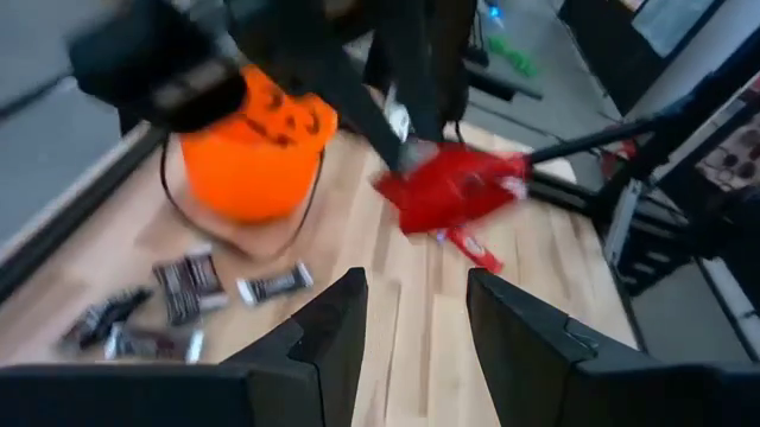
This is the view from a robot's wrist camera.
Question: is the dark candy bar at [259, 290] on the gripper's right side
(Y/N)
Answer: N.

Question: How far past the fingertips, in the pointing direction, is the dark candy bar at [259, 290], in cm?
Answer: Around 27.2 cm.

